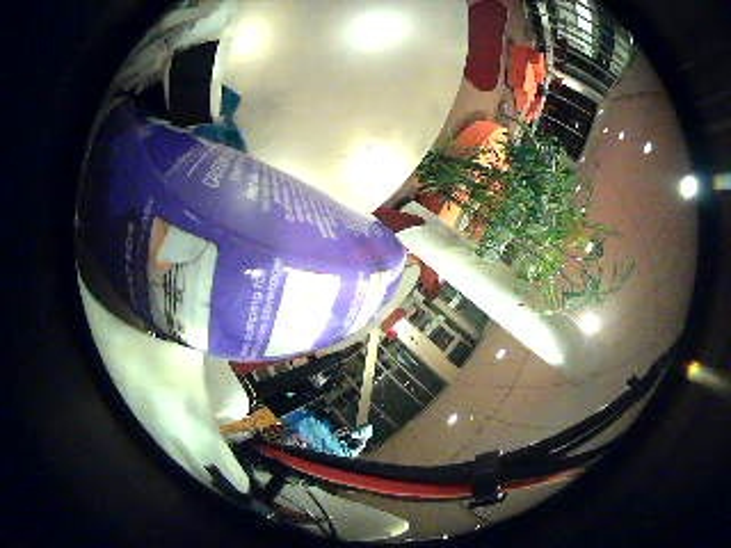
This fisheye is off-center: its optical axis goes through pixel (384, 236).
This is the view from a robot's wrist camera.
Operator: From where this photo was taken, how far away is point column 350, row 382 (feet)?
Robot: About 12.2 ft.
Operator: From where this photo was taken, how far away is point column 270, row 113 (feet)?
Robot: Maybe 0.6 ft.
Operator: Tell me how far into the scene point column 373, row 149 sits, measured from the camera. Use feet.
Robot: Looks like 1.2 ft.
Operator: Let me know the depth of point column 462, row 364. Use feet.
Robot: Depth: 12.2 ft.
